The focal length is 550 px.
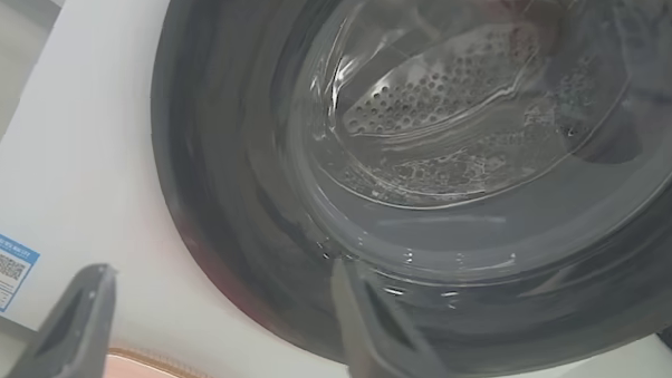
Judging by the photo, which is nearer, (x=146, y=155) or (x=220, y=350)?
(x=146, y=155)

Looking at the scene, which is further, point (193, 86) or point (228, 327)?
point (228, 327)

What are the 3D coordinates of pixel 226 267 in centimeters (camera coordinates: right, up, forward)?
(-9.0, -6.6, 45.2)

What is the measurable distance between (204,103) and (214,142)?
3.1 cm

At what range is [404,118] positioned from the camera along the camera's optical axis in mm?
461

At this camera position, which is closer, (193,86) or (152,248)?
(193,86)

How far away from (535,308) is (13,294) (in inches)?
19.63

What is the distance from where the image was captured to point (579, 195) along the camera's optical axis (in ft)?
1.585

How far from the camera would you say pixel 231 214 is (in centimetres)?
42.8

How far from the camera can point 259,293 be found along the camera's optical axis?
468 mm

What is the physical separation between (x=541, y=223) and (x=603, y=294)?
0.073m

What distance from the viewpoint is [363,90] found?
1.458 feet

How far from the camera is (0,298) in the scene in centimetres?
52.4

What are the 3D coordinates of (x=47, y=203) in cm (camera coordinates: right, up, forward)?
(-25.2, -1.2, 45.5)

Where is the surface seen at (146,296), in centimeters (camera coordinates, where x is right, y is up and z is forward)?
(-18.7, -10.8, 52.6)

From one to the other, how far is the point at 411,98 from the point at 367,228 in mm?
116

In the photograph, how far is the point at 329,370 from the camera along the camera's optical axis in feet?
1.985

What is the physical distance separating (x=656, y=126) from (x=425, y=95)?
16.7 cm

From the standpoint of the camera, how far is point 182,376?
50.5 centimetres

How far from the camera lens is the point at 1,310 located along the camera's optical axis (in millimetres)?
535

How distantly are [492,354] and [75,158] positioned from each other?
392mm
